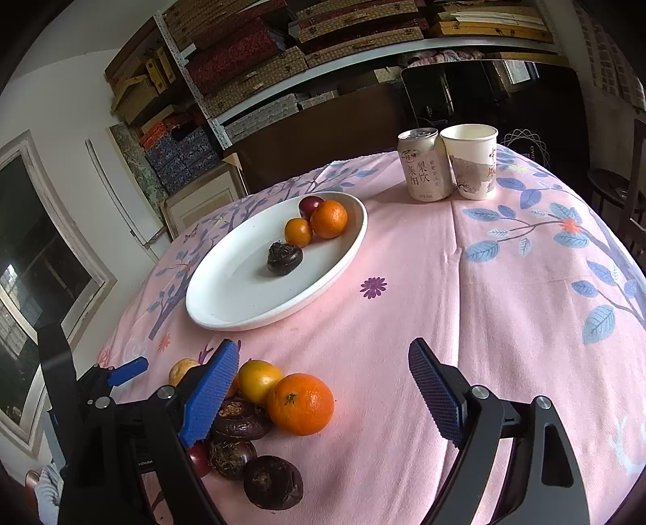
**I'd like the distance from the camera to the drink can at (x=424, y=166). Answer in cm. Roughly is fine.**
27 centimetres

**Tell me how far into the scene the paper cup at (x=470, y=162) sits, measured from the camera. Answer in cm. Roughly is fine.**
23 centimetres

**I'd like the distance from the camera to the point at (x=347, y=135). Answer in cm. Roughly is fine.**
97 centimetres

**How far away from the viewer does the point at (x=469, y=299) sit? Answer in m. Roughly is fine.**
0.18 metres

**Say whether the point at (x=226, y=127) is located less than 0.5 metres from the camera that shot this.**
no

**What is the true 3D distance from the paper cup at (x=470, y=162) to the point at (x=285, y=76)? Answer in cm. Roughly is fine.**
102 centimetres

